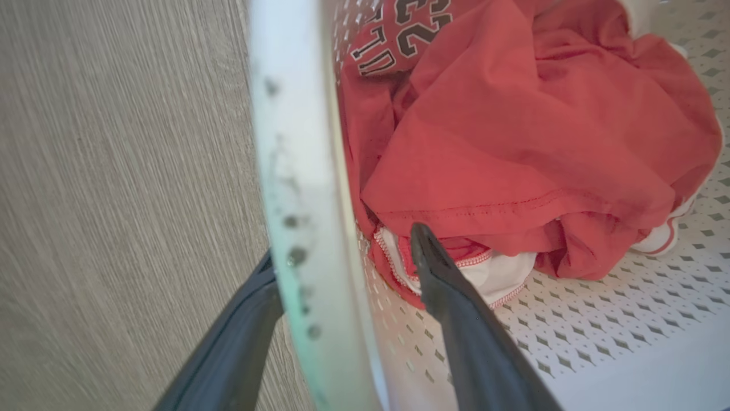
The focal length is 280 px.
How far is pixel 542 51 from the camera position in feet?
0.52

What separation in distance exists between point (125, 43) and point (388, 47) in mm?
172

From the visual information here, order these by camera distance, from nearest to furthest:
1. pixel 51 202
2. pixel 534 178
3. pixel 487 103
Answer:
pixel 487 103
pixel 534 178
pixel 51 202

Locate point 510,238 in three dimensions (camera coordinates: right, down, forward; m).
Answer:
(0.080, 0.023, 0.152)

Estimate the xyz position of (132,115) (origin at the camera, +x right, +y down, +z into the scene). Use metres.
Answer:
(-0.153, -0.054, 0.181)

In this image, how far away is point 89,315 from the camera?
19.8 cm

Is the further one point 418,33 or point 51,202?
point 51,202

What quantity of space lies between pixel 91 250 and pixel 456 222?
0.24 metres

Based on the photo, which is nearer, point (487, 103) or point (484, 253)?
point (487, 103)

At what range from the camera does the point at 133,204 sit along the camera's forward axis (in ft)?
0.62

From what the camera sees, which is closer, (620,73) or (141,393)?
(620,73)

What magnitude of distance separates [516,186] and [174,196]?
216mm

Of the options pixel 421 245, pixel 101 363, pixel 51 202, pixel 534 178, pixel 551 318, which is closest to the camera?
pixel 421 245

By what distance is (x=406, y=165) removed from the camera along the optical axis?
141 mm

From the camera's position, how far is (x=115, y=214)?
18.8 cm

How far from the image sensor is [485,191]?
0.463 ft

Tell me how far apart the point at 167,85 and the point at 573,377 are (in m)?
0.29

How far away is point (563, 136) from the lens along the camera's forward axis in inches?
4.67

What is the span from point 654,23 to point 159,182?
13.23 inches

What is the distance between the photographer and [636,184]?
0.13 m

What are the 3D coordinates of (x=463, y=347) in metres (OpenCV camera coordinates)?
(0.024, 0.035, 0.065)

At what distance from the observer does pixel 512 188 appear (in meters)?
0.14

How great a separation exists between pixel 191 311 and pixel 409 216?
184 mm
